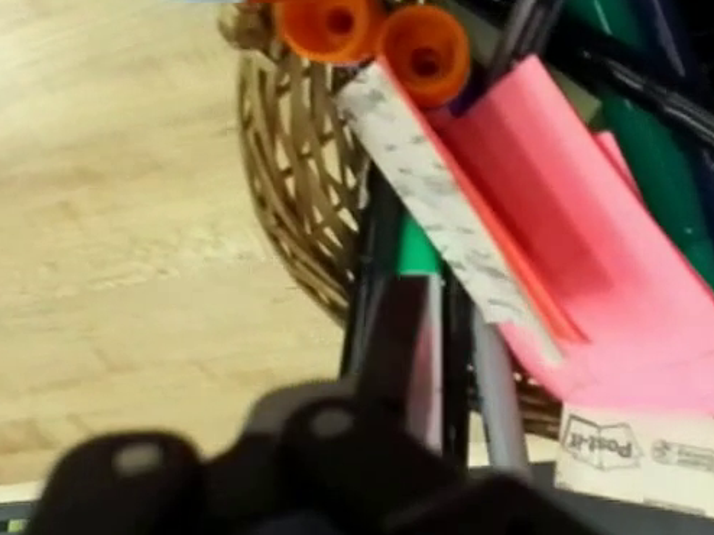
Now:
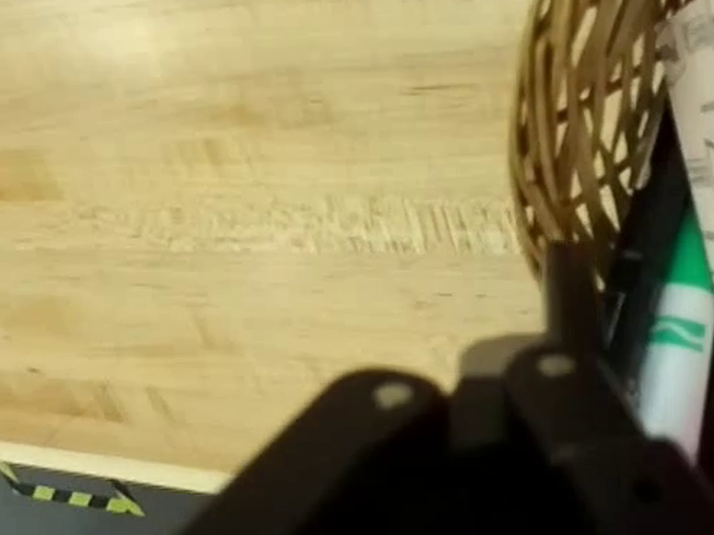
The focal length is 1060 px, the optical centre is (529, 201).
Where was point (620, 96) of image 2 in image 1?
[335, 142]
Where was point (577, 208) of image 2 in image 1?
[324, 230]
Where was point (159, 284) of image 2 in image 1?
[54, 327]
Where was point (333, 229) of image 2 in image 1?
[187, 254]
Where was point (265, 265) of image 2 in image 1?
[139, 293]
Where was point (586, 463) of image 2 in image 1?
on the gripper
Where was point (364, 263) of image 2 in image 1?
[221, 276]
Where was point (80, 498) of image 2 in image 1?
hidden
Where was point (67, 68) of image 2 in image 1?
out of view
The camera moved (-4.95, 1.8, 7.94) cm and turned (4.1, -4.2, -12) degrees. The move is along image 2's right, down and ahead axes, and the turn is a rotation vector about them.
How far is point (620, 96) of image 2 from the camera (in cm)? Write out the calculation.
Same point in image 1: (335, 142)
Lens distortion: small
With the camera's turn undone = (335, 142) rotated by (-4.1, 4.2, 12) degrees = (423, 187)
Parallax in x = 423 - 620 = -197 px
Pixels from centre = 423 - 529 = -106 px
Depth = (focal length × move right - pixels from centre × move ahead) / parallax = (1060 × (-4.95) - (-106) × 7.94) / (-197) = (-5247 - (-841.64)) / (-197) = -4405.36 / (-197) = 22.4 cm
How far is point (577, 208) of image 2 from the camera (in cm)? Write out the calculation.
Same point in image 1: (324, 230)
Lens distortion: small
With the camera's turn undone = (324, 230) rotated by (-4.1, 4.2, 12) degrees = (393, 270)
Parallax in x = 393 - 577 = -184 px
Pixels from centre = 393 - 529 = -136 px
Depth = (focal length × move right - pixels from centre × move ahead) / parallax = (1060 × (-4.95) - (-136) × 7.94) / (-184) = (-5247 - (-1079.84)) / (-184) = -4167.16 / (-184) = 22.6 cm
